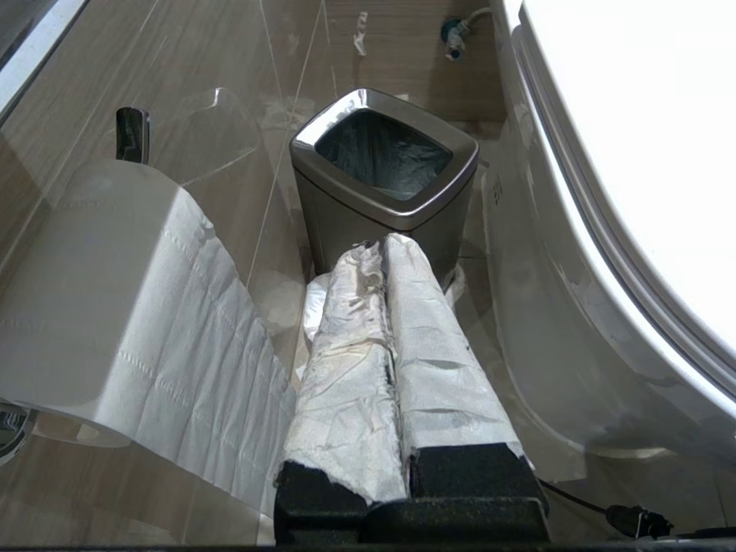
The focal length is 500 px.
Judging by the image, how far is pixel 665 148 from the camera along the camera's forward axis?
421mm

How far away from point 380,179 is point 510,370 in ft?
1.214

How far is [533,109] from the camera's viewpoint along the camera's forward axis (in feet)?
1.647

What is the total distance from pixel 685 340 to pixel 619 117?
204 mm

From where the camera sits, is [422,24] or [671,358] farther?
[422,24]

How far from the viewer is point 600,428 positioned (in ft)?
2.025

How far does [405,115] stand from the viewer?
0.718m

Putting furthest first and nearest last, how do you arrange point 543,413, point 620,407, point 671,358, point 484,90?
1. point 484,90
2. point 543,413
3. point 620,407
4. point 671,358

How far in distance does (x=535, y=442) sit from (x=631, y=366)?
382 millimetres

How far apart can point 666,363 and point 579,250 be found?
10.5 centimetres

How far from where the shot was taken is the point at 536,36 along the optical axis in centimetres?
52.1

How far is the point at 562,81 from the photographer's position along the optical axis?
0.475 metres

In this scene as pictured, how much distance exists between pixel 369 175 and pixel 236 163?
312 millimetres

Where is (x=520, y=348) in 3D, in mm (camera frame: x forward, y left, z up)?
(754, -225, -107)

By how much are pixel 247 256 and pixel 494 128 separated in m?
0.721

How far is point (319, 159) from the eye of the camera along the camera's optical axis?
68.0 centimetres

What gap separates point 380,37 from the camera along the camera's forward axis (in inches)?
38.42

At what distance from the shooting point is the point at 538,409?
2.463ft

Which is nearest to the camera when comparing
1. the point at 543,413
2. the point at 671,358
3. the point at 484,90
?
the point at 671,358

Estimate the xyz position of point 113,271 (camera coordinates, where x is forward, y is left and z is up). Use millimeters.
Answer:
(174, 93, 2)

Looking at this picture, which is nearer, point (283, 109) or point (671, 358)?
point (671, 358)

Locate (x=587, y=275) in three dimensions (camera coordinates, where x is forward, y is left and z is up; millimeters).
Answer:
(405, -173, 0)

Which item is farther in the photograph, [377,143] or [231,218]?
[377,143]
